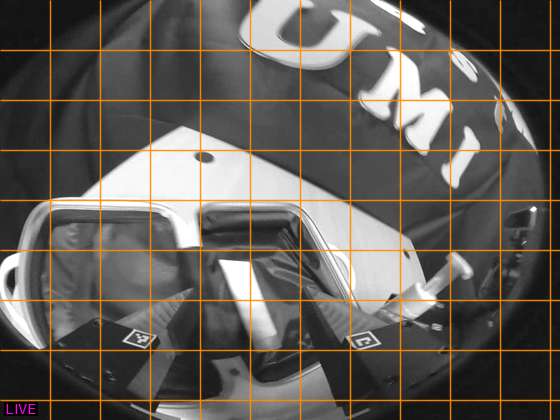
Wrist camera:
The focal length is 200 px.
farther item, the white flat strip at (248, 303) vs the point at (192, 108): the point at (192, 108)
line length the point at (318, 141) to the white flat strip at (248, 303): 490 millimeters
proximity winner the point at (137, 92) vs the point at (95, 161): the point at (137, 92)
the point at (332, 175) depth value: 608 millimeters
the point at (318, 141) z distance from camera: 524 millimeters
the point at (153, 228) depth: 215 millimeters
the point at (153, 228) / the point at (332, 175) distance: 539 millimeters
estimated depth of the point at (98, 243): 160 millimeters
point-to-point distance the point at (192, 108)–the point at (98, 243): 484 millimeters
